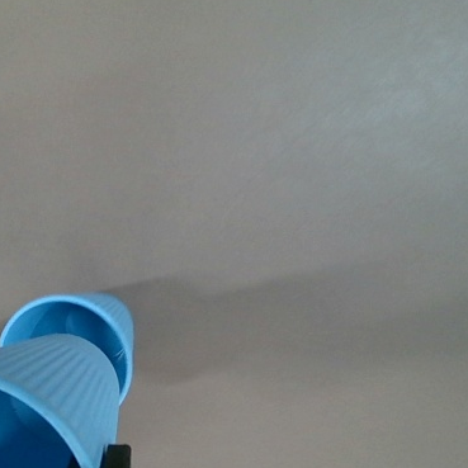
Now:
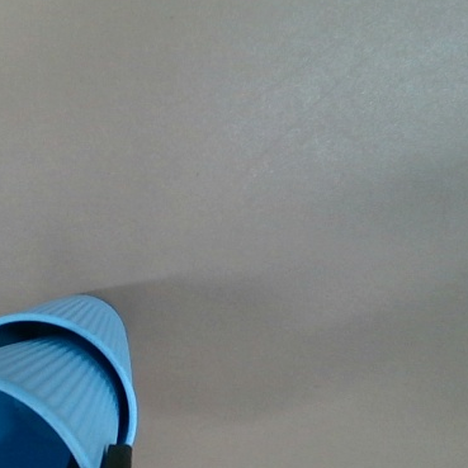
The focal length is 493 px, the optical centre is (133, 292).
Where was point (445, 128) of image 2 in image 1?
[374, 177]
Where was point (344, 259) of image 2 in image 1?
[299, 273]
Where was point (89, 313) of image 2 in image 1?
[104, 309]
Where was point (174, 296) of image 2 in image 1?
[169, 298]
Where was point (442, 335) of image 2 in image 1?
[374, 333]
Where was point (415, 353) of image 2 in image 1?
[354, 346]
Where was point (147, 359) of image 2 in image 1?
[148, 347]
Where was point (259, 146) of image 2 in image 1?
[234, 187]
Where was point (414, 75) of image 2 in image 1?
[350, 137]
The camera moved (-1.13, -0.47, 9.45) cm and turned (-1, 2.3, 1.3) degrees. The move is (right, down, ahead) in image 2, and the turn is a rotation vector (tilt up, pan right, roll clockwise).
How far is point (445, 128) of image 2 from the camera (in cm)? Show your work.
Same point in image 1: (374, 177)
Lens distortion: small
Corrected for the turn = (374, 177) rotated by (1, -2.3, -1.3) degrees = (348, 165)
Parallax in x = 348 − 445 = -97 px
Pixels from centre = 348 − 133 = 215 px
Depth = (focal length × move right − pixels from centre × move ahead) / parallax = (493 × (-1.13) − 215 × 9.45) / (-97) = (-557.09 − 2031.75) / (-97) = -2588.84 / (-97) = 26.7 cm
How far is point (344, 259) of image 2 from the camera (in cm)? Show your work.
Same point in image 1: (299, 273)
Lens distortion: small
Corrected for the turn = (299, 273) rotated by (1, -2.3, -1.3) degrees = (277, 261)
Parallax in x = 277 − 344 = -67 px
Pixels from centre = 277 − 133 = 144 px
Depth = (focal length × move right − pixels from centre × move ahead) / parallax = (493 × (-1.13) − 144 × 9.45) / (-67) = (-557.09 − 1360.8) / (-67) = -1917.89 / (-67) = 28.6 cm
